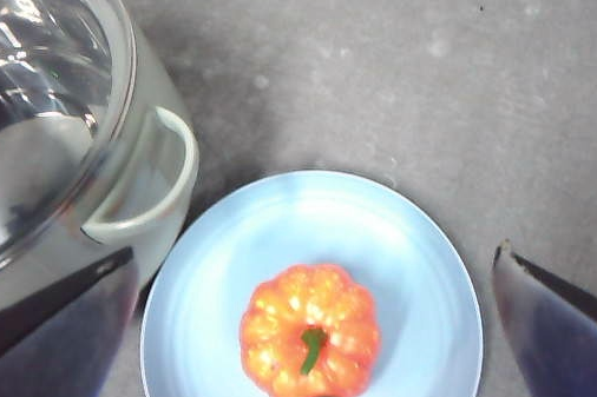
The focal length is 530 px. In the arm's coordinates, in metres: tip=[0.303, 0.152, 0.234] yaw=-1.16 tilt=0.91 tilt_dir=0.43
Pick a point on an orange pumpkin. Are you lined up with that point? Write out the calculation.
Orange pumpkin: pixel (310, 333)
Spot straight below the gripper: (319, 372)
Error right in the picture ≈ -0.005 m
Error up in the picture ≈ 0.018 m
Picture right, in the arm's axes = (cos(yaw), sin(yaw)) = (cos(-1.16), sin(-1.16)) = (0.399, -0.917)
Picture up, in the arm's axes = (-sin(yaw), cos(yaw)) = (0.917, 0.399)
Move = error right · picture right + error up · picture up = -0.005 · (0.399, -0.917) + 0.018 · (0.917, 0.399) = (0.015, 0.012) m
Goal = tip + move = (0.303, 0.152) + (0.015, 0.012) = (0.318, 0.164) m
Length of the move = √(0.015² + 0.012²) = 0.019 m
Lined up (within 0.02 m)? 0.019 < 0.02, so yes
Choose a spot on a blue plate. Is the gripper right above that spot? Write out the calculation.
Blue plate: pixel (310, 218)
Spot straight below the gripper: (319, 372)
Error right in the picture ≈ -0.007 m
Error up in the picture ≈ 0.107 m
Picture right, in the arm's axes = (cos(yaw), sin(yaw)) = (cos(-1.16), sin(-1.16)) = (0.399, -0.917)
Picture up, in the arm's axes = (-sin(yaw), cos(yaw)) = (0.917, 0.399)
Move = error right · picture right + error up · picture up = -0.007 · (0.399, -0.917) + 0.107 · (0.917, 0.399) = (0.095, 0.049) m
Goal = tip + move = (0.303, 0.152) + (0.095, 0.049) = (0.398, 0.201) m
Length of the move = √(0.095² + 0.049²) = 0.107 m
Lined up (within 0.02 m)? 0.107 ≥ 0.02, so no
